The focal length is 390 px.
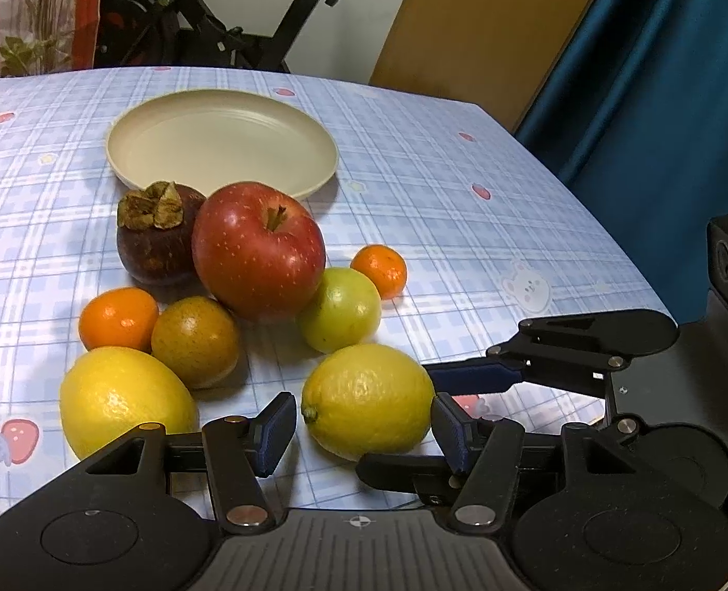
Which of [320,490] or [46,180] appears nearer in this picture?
[320,490]

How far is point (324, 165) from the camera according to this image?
32.0 cm

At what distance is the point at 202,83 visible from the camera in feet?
1.301

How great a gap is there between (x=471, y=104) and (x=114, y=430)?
2.481 feet

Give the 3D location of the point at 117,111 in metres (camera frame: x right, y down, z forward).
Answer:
(-0.249, -0.192, 0.306)

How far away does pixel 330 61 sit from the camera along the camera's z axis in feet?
3.725

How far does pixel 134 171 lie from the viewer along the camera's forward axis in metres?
0.246

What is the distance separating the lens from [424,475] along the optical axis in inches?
5.22

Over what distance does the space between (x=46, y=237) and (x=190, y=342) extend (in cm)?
14.6

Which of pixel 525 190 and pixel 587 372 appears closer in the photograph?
pixel 587 372

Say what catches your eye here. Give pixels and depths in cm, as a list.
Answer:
- near-edge lemon (368, 400): 14.4 cm

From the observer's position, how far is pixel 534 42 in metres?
0.549

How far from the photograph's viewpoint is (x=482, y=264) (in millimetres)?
321

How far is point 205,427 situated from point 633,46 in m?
0.763

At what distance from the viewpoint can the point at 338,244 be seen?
0.276 meters

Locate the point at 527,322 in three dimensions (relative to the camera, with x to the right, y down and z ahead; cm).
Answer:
(9.0, 1.4, 20.2)

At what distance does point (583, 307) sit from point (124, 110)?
1.646 ft

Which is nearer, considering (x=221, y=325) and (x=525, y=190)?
(x=221, y=325)
